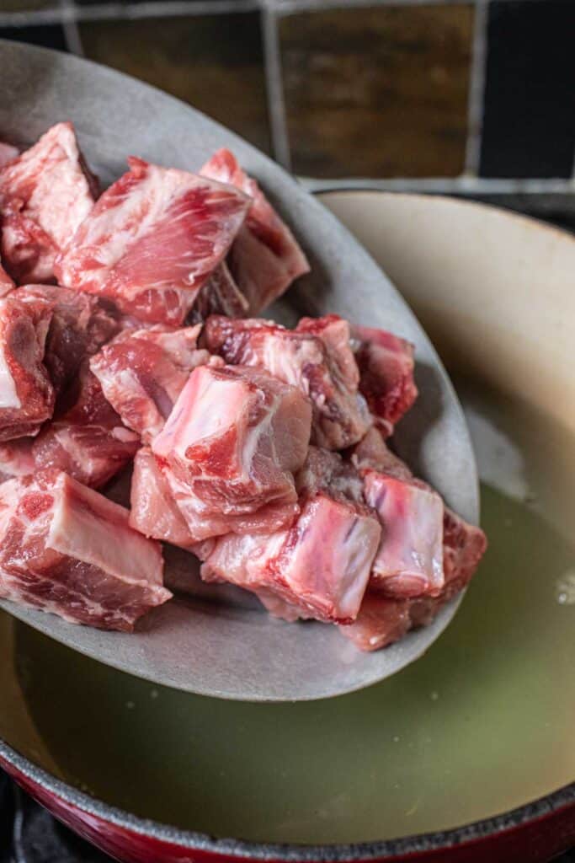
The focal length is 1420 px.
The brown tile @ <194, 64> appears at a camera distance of 63.3 centimetres.
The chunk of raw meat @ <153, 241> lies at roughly 45.0 centimetres from the camera.
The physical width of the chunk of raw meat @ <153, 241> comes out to 4.6 centimetres.
